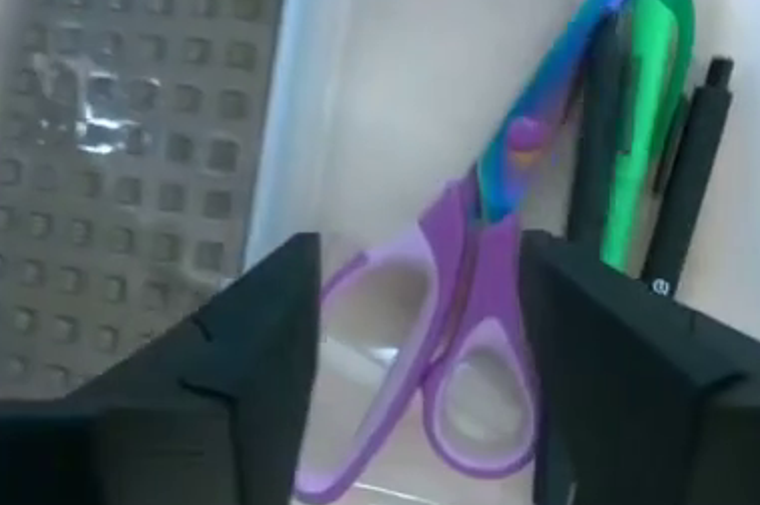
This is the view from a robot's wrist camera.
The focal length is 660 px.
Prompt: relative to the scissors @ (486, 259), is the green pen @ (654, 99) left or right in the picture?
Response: Right

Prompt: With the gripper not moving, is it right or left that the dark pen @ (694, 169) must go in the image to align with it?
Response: Left

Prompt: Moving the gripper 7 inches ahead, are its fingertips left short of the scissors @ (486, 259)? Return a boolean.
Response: False

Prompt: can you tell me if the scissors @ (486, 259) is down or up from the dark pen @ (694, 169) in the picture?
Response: Down

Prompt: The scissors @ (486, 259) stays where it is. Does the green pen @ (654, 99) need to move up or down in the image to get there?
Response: Down

